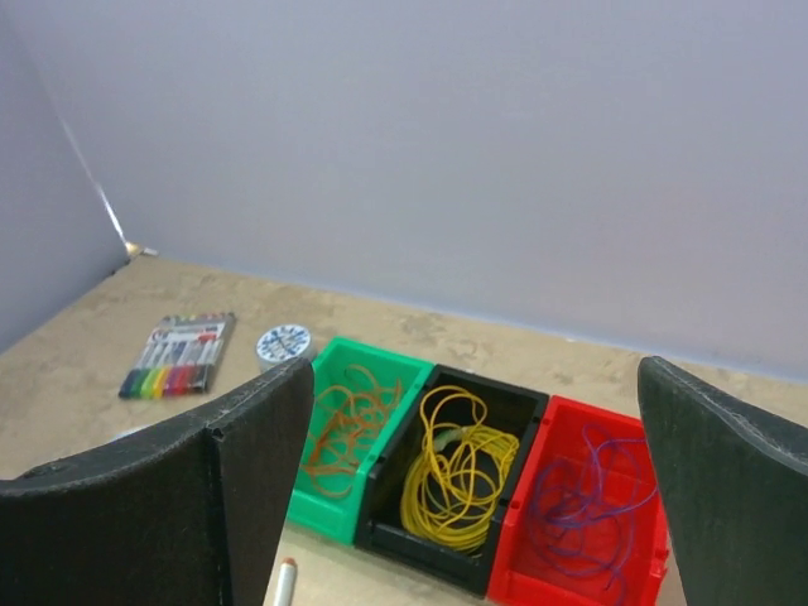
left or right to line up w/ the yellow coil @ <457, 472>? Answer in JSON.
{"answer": "left"}
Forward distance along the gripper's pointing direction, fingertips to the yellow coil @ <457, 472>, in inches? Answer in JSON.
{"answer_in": 4.7}
